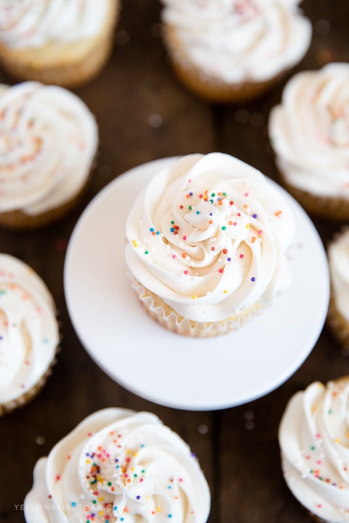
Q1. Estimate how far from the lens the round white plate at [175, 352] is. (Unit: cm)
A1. 39.6 cm

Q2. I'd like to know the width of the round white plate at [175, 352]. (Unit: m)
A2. 0.123 m

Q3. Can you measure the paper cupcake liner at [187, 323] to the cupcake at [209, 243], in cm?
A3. 4.3 cm

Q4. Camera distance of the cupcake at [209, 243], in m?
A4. 0.358 m

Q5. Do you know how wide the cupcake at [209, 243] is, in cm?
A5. 7.3 cm

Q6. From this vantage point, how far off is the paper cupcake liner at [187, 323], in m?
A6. 0.379 m

